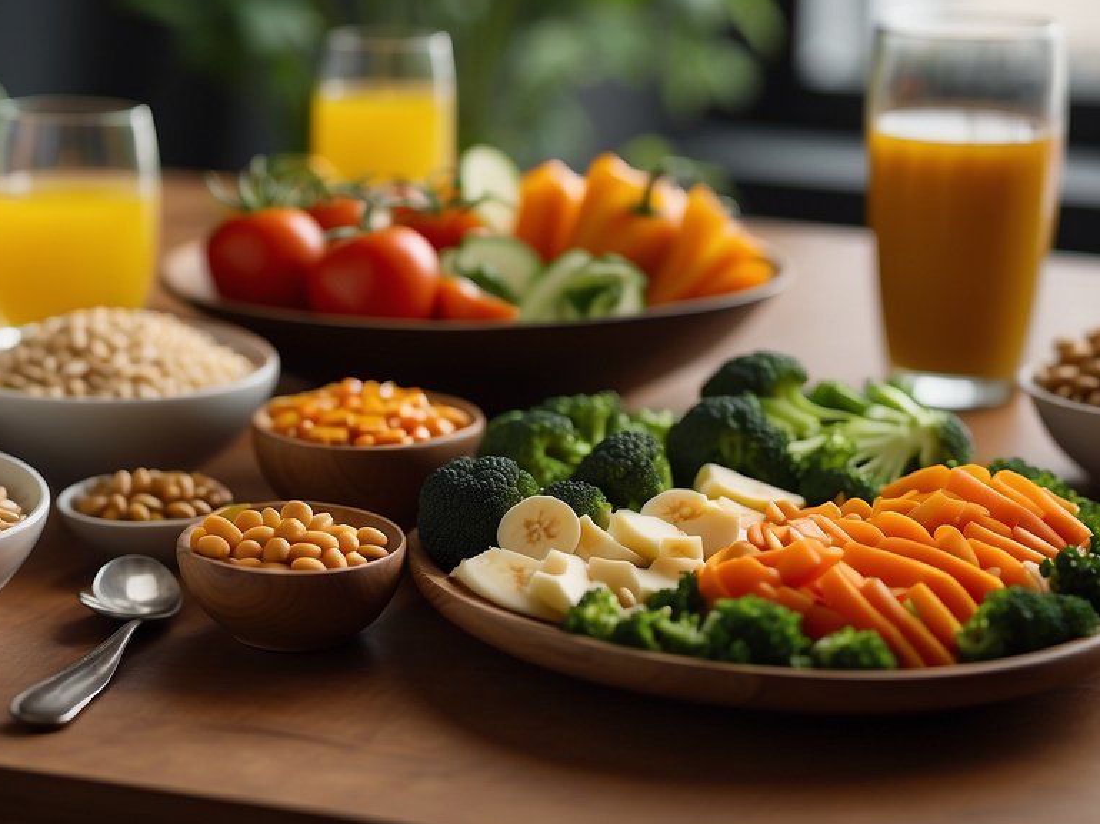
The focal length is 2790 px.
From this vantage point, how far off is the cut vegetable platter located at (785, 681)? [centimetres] 89.1 centimetres.
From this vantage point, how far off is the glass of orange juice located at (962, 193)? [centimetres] 128.9 centimetres.
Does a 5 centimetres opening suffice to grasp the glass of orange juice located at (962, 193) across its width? No.
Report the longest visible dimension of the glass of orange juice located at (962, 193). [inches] 7.1 inches.
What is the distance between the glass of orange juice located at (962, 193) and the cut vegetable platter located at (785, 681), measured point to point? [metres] 0.459 metres.
